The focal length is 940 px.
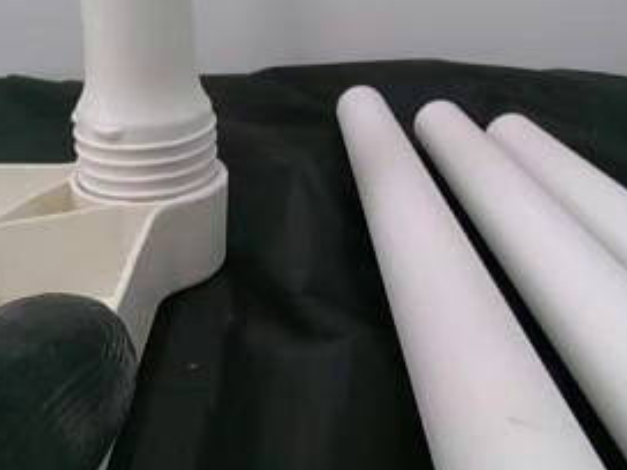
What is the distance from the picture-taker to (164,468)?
0.268 meters

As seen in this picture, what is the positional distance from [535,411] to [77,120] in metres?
0.209

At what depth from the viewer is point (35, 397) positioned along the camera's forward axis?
7.8cm

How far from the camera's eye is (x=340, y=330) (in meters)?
0.333

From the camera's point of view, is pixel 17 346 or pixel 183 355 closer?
pixel 17 346

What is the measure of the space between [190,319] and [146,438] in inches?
2.85

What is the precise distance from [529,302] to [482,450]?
0.379 ft

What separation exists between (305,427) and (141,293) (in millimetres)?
81

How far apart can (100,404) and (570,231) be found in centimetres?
27.2

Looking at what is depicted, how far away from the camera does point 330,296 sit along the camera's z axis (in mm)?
355

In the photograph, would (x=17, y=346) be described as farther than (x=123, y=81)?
No

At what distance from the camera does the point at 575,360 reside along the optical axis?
0.283m

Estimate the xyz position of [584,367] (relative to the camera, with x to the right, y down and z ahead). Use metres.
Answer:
(0.080, 0.039, 0.275)

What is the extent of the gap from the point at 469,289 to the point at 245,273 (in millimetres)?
114

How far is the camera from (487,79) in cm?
57.2

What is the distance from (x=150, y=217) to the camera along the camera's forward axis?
338mm

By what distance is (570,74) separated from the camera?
577mm

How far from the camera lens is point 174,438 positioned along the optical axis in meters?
0.283

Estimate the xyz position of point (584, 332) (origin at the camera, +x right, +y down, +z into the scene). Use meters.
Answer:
(0.082, 0.030, 0.281)

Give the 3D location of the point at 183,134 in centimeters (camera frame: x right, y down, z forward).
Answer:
(-4.8, -3.8, 34.8)
